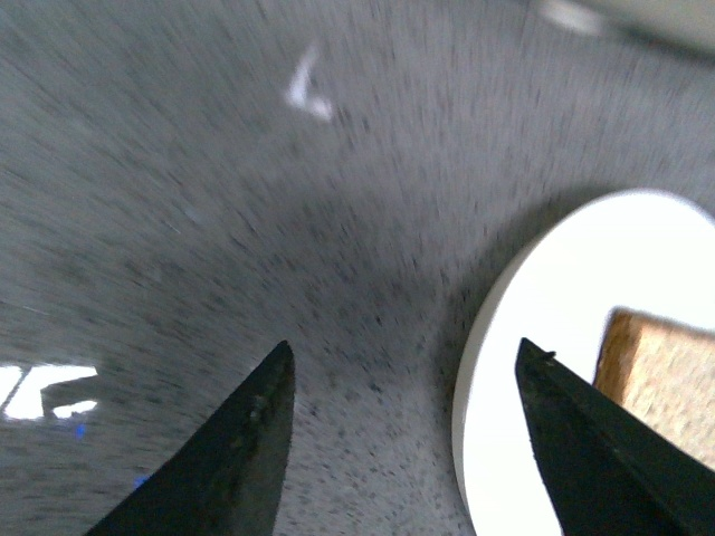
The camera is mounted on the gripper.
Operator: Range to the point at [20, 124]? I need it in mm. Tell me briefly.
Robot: Measured from the camera, the point at [20, 124] is 128 millimeters away.
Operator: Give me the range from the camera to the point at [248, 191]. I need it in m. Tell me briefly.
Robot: In camera coordinates, the point at [248, 191] has a depth of 0.153 meters.
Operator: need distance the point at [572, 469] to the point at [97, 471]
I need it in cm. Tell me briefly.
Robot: The distance from the point at [572, 469] to the point at [97, 471] is 12.8 centimeters.
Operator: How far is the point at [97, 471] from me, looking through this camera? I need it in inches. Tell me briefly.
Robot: The point at [97, 471] lies at roughly 5.1 inches from the camera.
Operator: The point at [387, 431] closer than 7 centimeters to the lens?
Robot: no
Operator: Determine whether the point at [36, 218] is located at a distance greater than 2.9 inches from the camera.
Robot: yes
